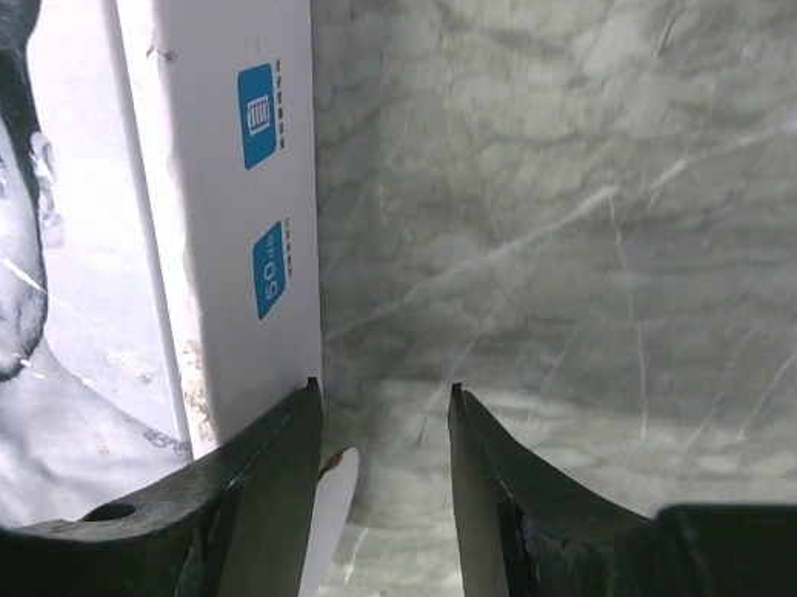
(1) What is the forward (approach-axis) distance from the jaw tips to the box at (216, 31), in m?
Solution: 0.013 m
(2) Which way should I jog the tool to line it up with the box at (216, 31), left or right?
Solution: left
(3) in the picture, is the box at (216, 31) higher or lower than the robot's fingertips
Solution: higher
